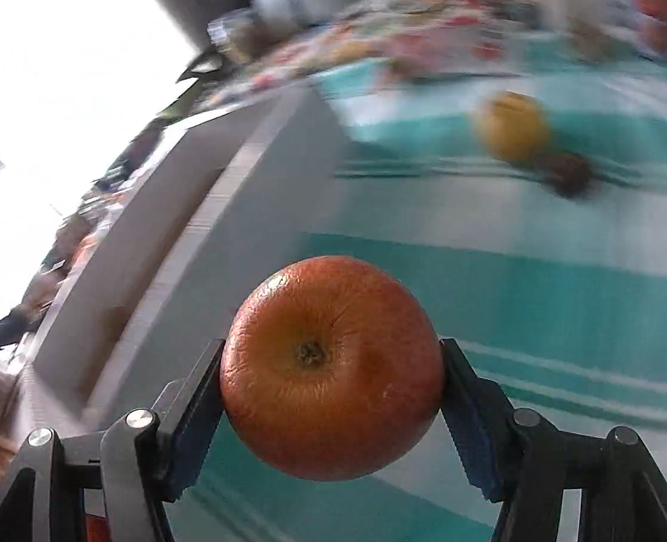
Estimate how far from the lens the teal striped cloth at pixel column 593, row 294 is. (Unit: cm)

19.2 centimetres

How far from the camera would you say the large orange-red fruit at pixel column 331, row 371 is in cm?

8.2 centimetres

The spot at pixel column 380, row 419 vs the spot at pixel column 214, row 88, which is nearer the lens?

the spot at pixel column 380, row 419

